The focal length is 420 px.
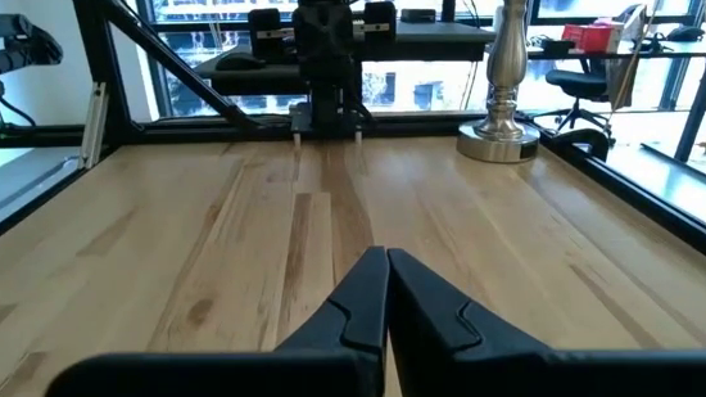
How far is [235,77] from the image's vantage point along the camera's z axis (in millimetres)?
991

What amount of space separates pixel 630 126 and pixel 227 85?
3.54 m

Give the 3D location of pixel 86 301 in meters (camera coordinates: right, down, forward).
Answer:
(-0.222, 0.086, 0.345)

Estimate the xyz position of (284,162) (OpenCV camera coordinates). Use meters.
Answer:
(-0.103, -0.054, 0.627)

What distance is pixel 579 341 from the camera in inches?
11.98

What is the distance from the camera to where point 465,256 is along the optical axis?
0.40 meters

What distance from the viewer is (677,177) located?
2.62 metres

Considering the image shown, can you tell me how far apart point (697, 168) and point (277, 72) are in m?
3.04

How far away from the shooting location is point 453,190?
537 mm

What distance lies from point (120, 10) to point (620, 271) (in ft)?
2.43

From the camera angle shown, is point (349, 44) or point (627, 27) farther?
point (627, 27)

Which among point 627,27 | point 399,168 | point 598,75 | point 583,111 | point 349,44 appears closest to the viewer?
point 349,44

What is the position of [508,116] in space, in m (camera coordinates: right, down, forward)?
(0.240, -0.127, 0.640)

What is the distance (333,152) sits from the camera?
0.67 metres

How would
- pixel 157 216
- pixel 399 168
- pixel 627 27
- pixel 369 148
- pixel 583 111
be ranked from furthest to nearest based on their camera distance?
pixel 583 111, pixel 627 27, pixel 369 148, pixel 399 168, pixel 157 216

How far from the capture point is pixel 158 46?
660 millimetres

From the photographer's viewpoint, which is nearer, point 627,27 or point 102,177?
point 102,177

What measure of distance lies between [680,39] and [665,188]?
3.333ft

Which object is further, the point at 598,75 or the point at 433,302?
the point at 598,75

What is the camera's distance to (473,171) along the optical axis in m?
0.59

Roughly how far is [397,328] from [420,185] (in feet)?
1.55

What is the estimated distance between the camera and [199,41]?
3.45m

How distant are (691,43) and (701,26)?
0.90 m
